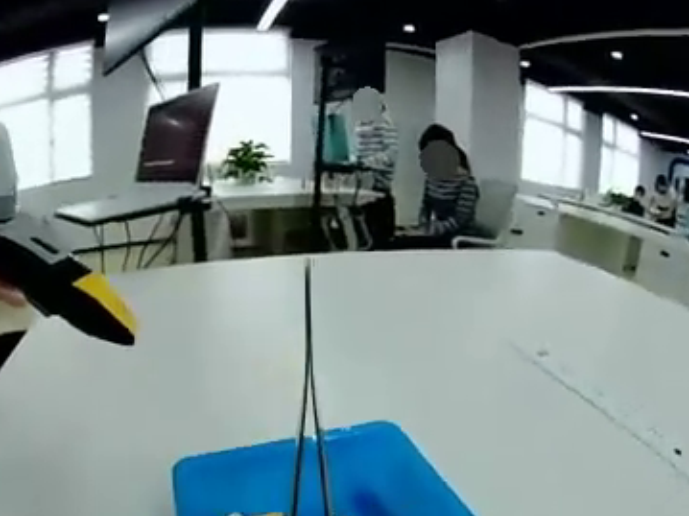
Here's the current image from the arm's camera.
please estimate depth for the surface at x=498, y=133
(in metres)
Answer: 4.155 metres.
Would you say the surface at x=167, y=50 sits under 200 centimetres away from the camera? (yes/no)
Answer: No.
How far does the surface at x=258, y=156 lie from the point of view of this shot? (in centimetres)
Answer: 322.5 centimetres.
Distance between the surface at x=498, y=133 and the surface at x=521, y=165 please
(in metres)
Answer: 0.859 metres.
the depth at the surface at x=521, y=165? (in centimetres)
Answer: 478.6 centimetres.
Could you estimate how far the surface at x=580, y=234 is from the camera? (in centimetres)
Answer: 283.2 centimetres.
